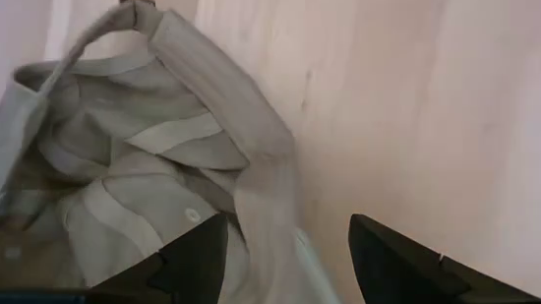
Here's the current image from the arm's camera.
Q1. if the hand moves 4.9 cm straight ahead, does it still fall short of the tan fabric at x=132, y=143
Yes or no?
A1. yes

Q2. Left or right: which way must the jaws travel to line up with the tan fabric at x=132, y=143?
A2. left

